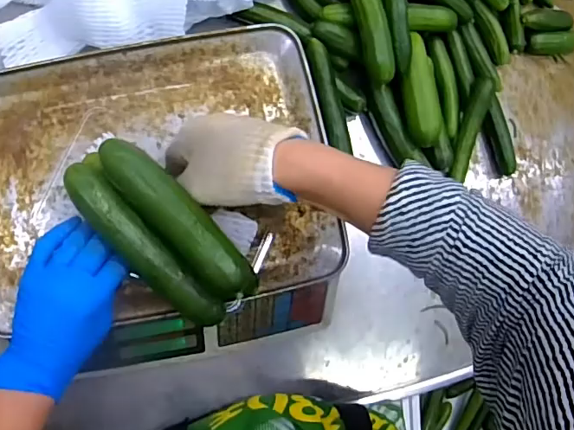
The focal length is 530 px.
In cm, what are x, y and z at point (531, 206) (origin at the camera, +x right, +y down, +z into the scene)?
(34.7, -0.1, 69.1)

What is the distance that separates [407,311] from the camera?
625mm

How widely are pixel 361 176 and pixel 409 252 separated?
0.06m

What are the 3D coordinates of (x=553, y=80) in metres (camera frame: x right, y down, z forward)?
(0.423, -0.184, 0.727)

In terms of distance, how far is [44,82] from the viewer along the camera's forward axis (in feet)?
1.41

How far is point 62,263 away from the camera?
1.248 feet

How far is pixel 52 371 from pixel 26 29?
383 millimetres

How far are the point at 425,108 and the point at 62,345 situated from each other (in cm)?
44.5

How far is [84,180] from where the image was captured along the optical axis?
376 mm

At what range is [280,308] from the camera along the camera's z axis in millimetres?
521

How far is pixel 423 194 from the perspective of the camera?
343 millimetres

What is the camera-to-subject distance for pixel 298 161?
355 mm

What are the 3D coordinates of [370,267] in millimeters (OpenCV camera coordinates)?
(99, 62, 615)

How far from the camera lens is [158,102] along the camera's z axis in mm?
459

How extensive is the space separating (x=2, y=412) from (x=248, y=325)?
0.25 meters

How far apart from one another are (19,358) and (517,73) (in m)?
0.71

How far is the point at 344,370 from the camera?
603mm
